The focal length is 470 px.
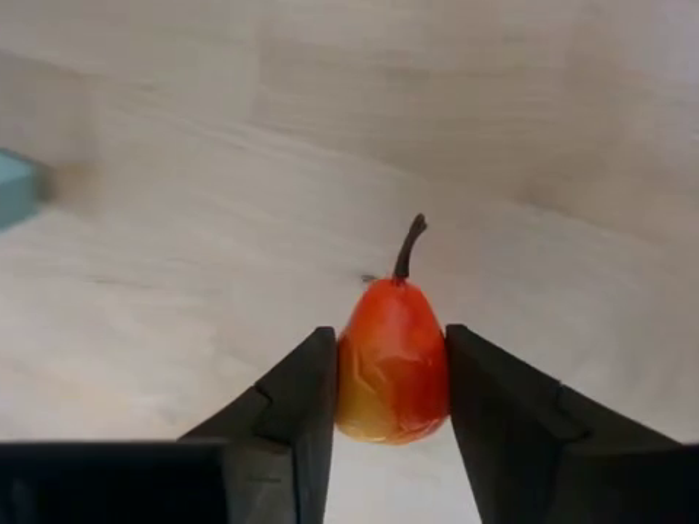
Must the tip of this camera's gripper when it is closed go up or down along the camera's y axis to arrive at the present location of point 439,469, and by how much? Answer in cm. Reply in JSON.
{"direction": "down", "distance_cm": 5.5}

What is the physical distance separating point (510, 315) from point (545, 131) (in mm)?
52

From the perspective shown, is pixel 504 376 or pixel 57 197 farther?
pixel 57 197

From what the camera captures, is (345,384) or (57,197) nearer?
(345,384)

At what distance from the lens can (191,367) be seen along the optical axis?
0.182 m

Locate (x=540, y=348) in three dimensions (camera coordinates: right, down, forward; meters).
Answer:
(0.056, 0.025, 0.138)

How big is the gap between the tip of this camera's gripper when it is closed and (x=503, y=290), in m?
0.043

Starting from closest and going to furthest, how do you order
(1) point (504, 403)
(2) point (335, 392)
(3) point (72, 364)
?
(1) point (504, 403) → (2) point (335, 392) → (3) point (72, 364)

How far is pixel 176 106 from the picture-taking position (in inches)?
5.33

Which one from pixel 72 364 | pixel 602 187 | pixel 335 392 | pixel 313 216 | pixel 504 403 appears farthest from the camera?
pixel 72 364

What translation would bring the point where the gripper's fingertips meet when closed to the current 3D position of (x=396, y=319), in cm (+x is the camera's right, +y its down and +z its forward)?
(0.1, -0.7, -0.9)

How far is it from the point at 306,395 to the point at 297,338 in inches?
3.58

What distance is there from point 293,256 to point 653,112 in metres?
0.099

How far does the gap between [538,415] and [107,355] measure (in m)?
0.180

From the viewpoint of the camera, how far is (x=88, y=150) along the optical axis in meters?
0.150

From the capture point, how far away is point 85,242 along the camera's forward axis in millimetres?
168

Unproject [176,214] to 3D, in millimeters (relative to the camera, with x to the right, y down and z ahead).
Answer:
(-56, -15, 152)

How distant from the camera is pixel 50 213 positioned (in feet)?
0.546

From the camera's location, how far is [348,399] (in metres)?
0.097

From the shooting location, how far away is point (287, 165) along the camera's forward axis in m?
0.134

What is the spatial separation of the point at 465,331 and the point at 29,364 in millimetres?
202

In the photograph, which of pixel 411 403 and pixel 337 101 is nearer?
pixel 411 403

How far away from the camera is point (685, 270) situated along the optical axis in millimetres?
117

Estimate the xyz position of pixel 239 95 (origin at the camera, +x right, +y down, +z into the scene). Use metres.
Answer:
(-0.030, -0.045, 0.129)

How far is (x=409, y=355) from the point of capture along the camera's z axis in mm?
96

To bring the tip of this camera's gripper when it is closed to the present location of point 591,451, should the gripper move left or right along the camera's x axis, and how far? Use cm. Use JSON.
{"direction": "right", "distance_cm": 1.9}

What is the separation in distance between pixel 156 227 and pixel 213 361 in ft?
0.179
